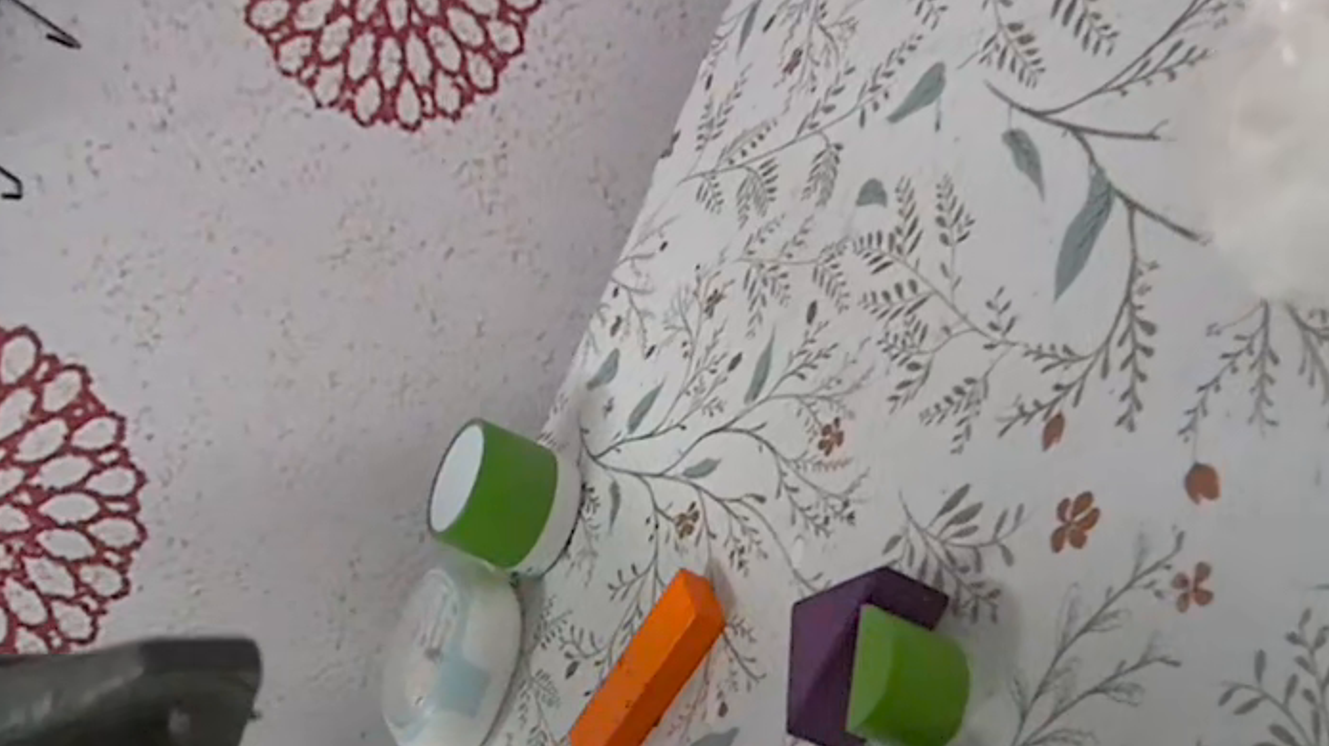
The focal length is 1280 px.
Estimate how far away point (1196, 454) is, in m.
0.334
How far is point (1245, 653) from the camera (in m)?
0.302
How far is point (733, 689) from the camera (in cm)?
47.8
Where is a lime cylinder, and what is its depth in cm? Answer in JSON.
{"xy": [500, 494], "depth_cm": 62.6}
